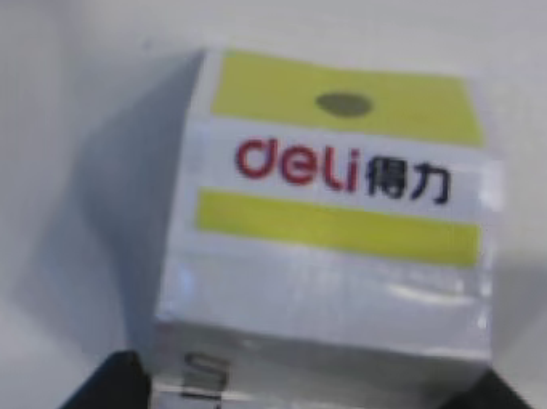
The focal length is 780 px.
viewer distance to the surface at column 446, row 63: 11 cm.
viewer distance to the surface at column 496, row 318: 12 cm.
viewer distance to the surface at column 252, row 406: 10 cm.
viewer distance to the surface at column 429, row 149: 9 cm.
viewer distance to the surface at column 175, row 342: 9 cm.
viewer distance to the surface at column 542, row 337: 12 cm.
